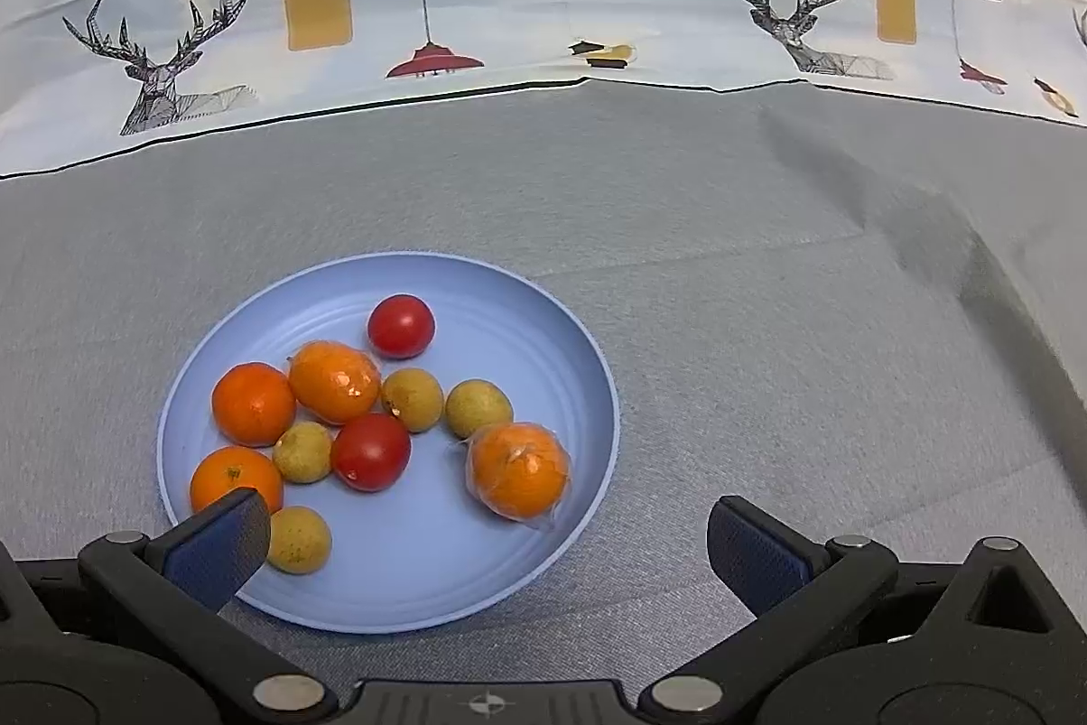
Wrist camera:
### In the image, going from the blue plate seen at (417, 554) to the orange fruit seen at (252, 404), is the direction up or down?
up

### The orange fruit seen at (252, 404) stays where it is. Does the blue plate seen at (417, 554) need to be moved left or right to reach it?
left

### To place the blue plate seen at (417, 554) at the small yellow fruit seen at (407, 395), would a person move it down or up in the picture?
up

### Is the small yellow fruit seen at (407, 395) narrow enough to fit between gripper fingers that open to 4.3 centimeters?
yes

